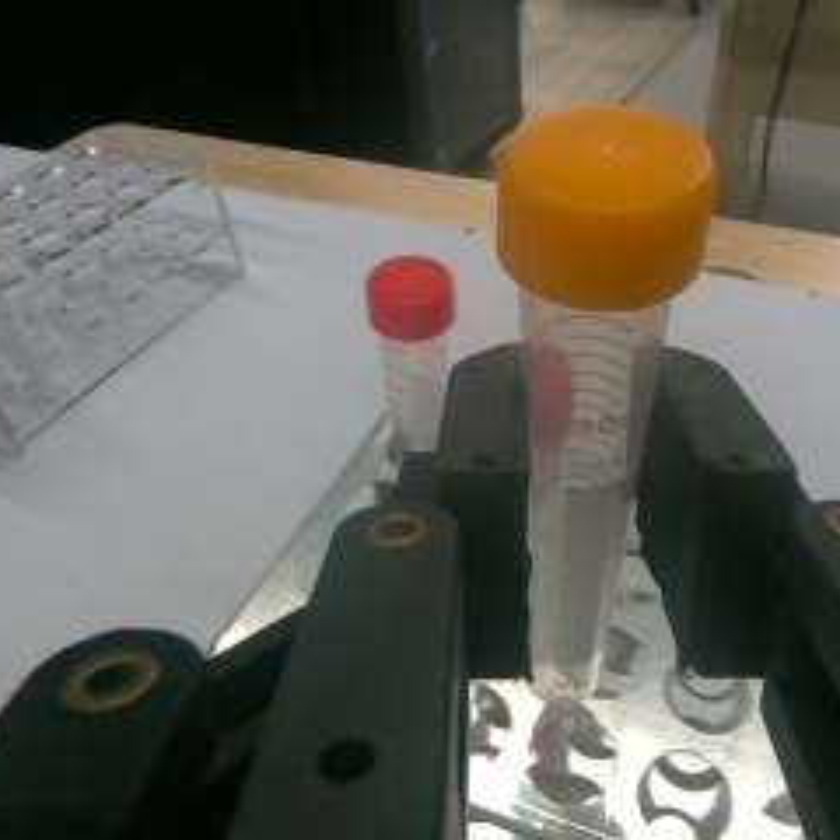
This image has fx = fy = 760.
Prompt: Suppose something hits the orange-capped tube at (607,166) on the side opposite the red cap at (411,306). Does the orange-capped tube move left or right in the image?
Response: left

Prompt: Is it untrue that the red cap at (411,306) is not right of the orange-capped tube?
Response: no

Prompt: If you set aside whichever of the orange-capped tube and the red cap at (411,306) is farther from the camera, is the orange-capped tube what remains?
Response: yes

